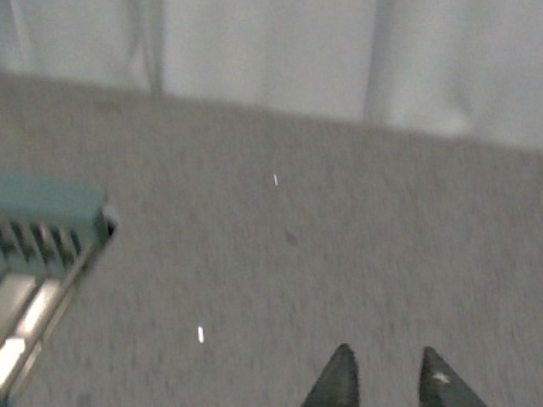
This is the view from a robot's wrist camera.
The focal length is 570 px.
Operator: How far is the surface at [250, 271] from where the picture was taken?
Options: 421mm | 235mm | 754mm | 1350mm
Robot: 421mm
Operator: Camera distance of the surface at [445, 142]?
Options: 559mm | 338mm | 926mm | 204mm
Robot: 559mm
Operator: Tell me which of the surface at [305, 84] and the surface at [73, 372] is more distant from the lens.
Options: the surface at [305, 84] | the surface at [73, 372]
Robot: the surface at [305, 84]
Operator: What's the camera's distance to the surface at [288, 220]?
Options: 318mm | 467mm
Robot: 467mm
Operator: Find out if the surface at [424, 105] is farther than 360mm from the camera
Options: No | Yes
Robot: Yes
